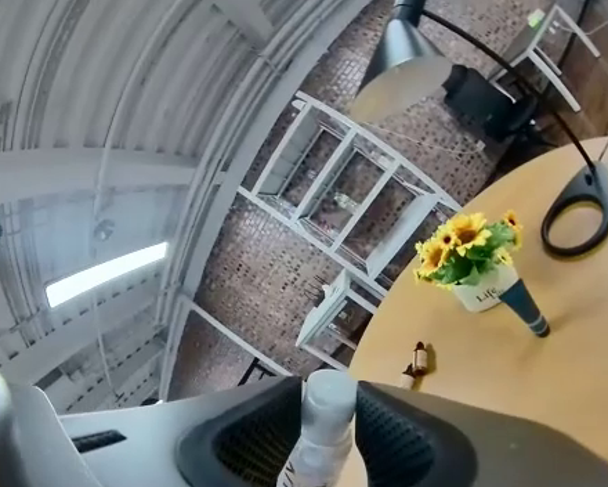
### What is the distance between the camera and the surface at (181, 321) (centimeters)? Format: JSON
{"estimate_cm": 294.4}

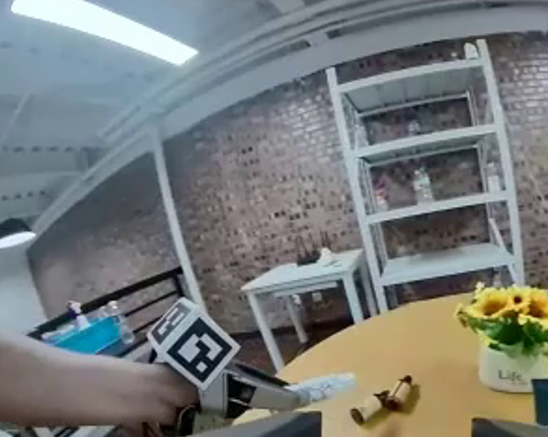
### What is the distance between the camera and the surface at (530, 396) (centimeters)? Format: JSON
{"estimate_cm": 24.9}

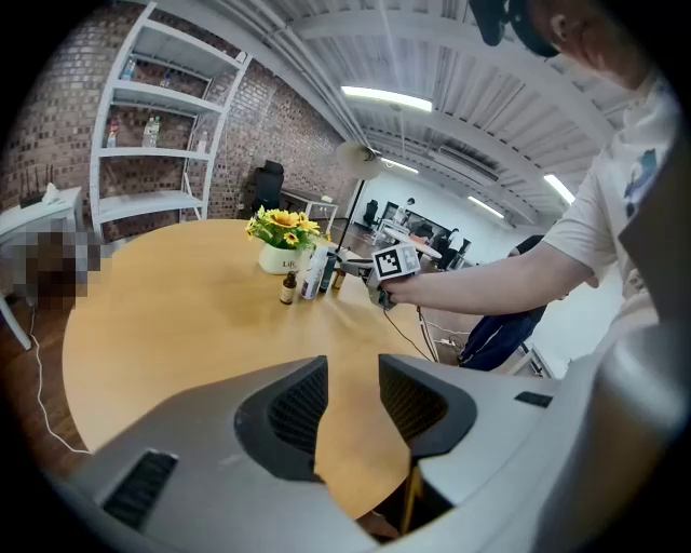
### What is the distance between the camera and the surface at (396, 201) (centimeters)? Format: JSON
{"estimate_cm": 536.1}

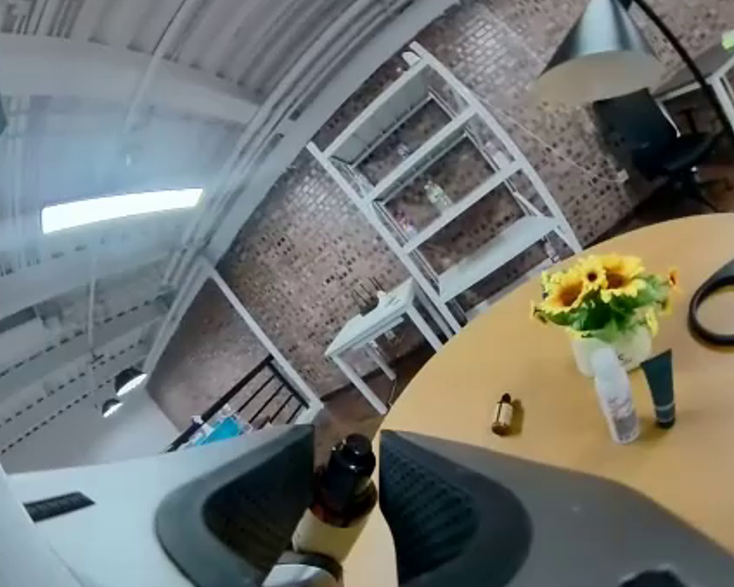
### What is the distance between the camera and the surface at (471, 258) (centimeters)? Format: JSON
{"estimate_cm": 206.7}

